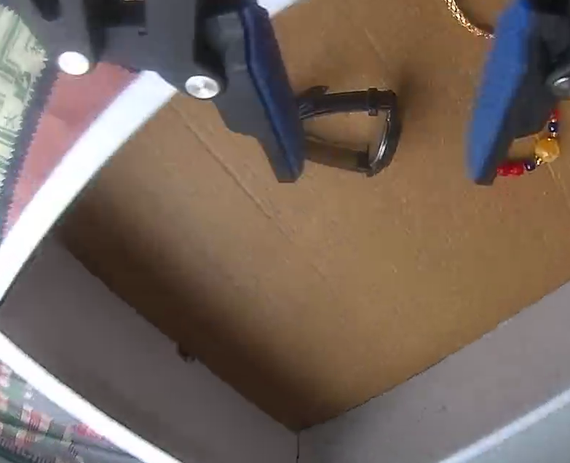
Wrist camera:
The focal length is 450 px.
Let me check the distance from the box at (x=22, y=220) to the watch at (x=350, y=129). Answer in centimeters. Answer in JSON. {"estimate_cm": 18.9}
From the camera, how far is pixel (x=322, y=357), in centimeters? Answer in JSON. {"estimate_cm": 35.2}
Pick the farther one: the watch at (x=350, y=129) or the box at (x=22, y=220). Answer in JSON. {"estimate": "watch"}
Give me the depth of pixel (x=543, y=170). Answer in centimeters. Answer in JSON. {"estimate_cm": 27.4}
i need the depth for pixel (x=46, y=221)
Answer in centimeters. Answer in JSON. {"estimate_cm": 18.7}
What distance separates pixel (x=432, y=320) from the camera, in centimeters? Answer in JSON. {"estimate_cm": 33.5}
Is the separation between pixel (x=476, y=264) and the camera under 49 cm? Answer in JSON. {"estimate": true}
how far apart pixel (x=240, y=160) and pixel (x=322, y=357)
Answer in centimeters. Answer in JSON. {"estimate_cm": 17.4}
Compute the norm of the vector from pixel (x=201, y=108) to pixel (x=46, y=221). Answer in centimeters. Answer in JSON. {"estimate_cm": 11.5}
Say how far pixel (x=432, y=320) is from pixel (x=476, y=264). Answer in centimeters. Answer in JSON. {"estimate_cm": 5.9}
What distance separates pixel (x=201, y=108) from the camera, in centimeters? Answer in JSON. {"estimate_cm": 26.0}
